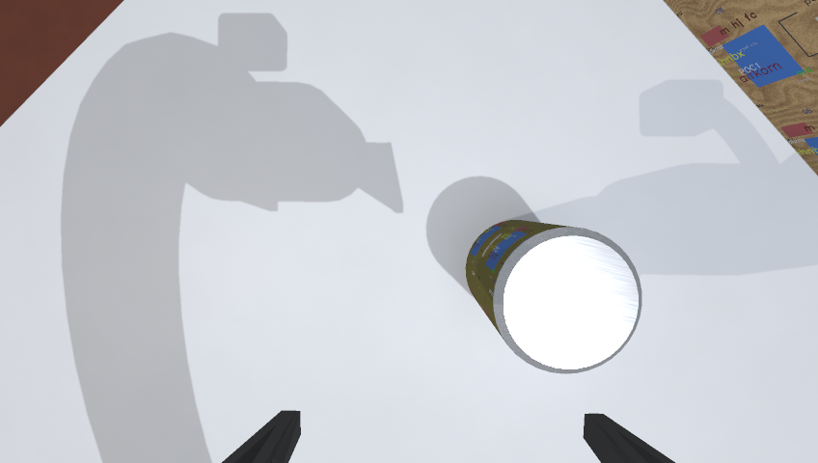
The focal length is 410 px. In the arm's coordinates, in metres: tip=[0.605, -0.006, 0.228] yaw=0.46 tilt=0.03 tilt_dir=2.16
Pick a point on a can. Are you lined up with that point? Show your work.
Can: pixel (556, 293)
Going straight down, the gripper lands at: (421, 284)
Gap right in the image ≈ 0.063 m
Gap up in the image ≈ 0.017 m (measured parallel to the ground, though from here the point appears below the landing spot)
Image right, in the arm's axes = (cos(yaw), sin(yaw)) = (cos(0.46), sin(0.46)) = (0.896, 0.444)
Image up, in the arm's axes = (-sin(yaw), cos(yaw)) = (-0.444, 0.896)
Move = gap right * image right + gap up * image up = 0.063 * (0.896, 0.444) + 0.017 * (-0.444, 0.896) = (0.049, 0.043) m
Target = tip + move = (0.605, -0.006) + (0.049, 0.043) = (0.654, 0.037) m
Distance to move = sqrt(0.049^2 + 0.043^2) = 0.065 m
Lined up (within 0.02 m)? 0.065 >= 0.02, so no
